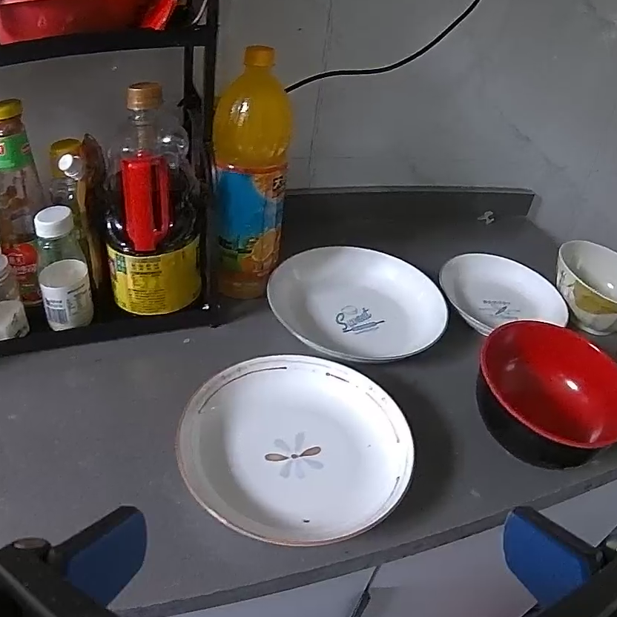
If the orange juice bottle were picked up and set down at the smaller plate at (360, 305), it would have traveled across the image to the right.
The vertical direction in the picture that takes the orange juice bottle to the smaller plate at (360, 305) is down.
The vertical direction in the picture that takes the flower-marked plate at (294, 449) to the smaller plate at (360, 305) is up.
